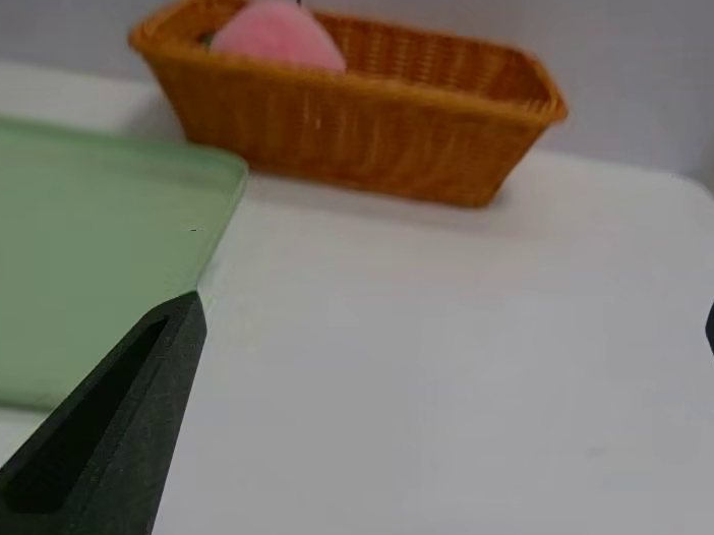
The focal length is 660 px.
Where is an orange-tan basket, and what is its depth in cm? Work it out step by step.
Location: (412, 126)
Edges: (150, 66), (539, 136)
Apparent span = √((539 - 150)² + (136 - 66)²) = 395 px
True span ≈ 25.3 cm
Depth = focal length · true span / apparent span = 660 · 25.3 / 395 = 42.3 cm
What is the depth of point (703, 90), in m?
0.598
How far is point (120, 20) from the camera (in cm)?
57.0
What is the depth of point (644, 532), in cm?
26.3
